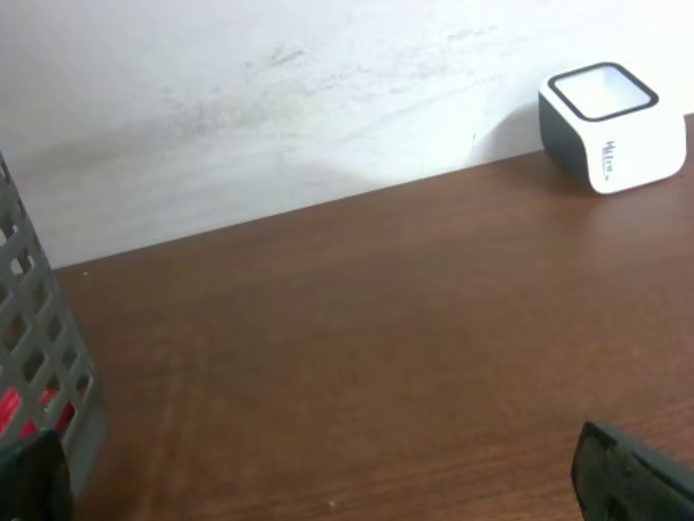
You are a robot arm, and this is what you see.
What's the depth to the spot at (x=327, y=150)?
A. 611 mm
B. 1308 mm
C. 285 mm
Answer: A
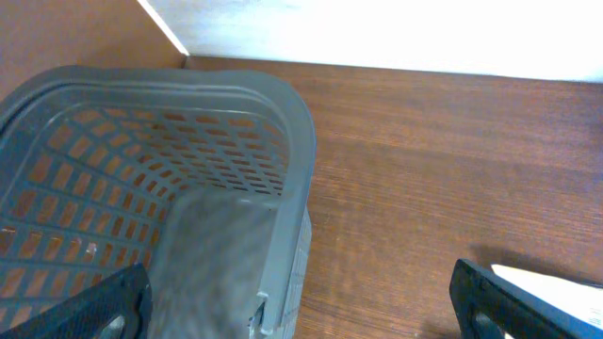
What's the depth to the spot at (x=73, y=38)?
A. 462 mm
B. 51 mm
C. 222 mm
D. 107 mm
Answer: A
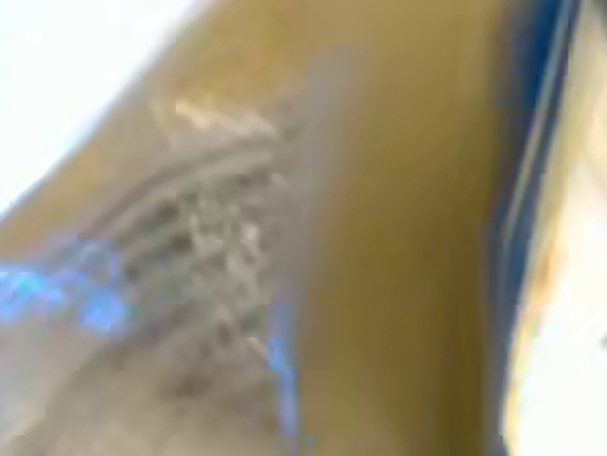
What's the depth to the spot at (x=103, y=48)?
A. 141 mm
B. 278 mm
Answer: B
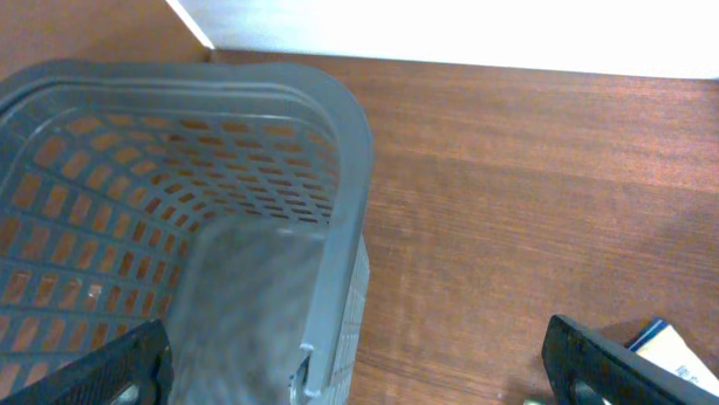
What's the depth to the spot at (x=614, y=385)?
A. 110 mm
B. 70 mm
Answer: B
